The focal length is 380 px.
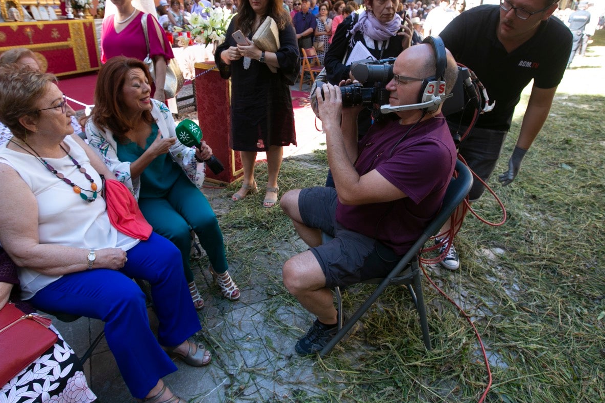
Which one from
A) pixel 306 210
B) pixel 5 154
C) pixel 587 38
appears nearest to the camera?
pixel 5 154

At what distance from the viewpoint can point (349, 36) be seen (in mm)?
2519

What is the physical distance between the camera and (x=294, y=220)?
2.21 meters

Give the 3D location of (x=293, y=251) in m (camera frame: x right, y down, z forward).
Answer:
(-0.07, 0.38, 2.89)

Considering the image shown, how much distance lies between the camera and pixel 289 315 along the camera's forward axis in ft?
7.63

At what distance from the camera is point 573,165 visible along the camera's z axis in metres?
4.49

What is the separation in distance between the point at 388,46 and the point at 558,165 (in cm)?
322

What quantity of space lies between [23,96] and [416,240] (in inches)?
71.2

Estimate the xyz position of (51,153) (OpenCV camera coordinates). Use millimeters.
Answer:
(-1150, -219, 1634)

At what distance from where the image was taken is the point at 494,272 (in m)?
2.78

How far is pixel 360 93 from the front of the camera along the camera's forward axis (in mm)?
1672

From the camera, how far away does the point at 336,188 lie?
5.41ft

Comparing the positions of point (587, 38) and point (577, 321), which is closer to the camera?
point (577, 321)

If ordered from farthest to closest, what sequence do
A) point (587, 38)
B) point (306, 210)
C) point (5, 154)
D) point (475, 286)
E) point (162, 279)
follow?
point (587, 38)
point (475, 286)
point (306, 210)
point (162, 279)
point (5, 154)

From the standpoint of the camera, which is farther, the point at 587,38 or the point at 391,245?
the point at 587,38

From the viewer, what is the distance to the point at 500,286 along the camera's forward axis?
2.64 metres

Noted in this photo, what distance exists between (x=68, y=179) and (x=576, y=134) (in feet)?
20.6

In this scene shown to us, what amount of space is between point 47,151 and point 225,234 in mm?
1587

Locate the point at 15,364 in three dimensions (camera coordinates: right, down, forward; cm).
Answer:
(-97, 55, 123)

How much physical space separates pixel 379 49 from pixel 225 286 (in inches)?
71.3

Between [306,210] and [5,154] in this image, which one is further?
[306,210]

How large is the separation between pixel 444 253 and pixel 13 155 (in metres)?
2.21

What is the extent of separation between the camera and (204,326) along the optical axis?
86.7 inches
